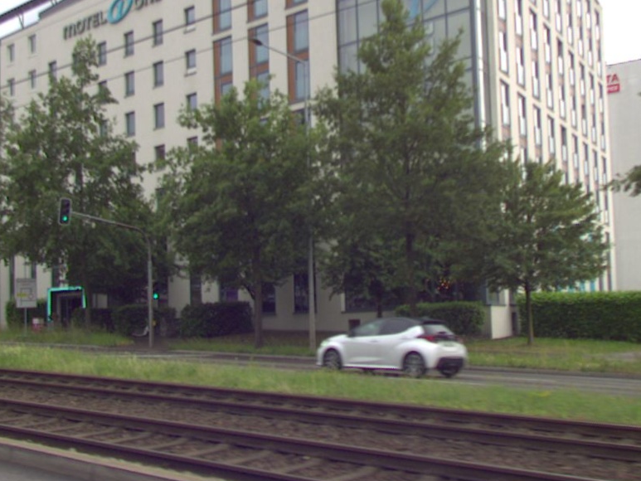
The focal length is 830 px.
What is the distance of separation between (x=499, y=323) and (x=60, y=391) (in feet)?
92.2

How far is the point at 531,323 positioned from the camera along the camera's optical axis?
34.0 m

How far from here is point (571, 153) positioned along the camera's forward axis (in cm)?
5406

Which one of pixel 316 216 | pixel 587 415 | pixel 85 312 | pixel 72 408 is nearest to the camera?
pixel 587 415

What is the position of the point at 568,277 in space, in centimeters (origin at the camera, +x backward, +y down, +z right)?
(-3145, 135, 923)

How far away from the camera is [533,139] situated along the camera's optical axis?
4669 cm

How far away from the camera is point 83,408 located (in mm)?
12716

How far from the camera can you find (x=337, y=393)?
45.6 feet

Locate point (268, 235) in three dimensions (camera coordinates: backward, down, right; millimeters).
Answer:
(-29835, -183, -1921)

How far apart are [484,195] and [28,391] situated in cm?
1868

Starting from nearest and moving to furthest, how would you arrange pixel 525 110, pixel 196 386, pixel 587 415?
pixel 587 415 → pixel 196 386 → pixel 525 110

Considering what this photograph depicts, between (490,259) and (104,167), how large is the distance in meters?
19.1

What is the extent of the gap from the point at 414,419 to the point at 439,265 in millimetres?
26871

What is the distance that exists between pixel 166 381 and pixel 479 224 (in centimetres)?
1500

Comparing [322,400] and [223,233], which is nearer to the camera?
[322,400]

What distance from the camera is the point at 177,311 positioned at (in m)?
50.9

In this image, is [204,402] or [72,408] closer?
[72,408]

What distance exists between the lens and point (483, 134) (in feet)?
85.1

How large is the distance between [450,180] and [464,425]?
17.6 metres

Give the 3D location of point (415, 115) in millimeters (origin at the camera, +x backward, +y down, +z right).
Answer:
(-26290, -3780, 2919)

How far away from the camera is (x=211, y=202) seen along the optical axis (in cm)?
3187

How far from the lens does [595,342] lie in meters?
38.8

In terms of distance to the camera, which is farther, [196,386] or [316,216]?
[316,216]
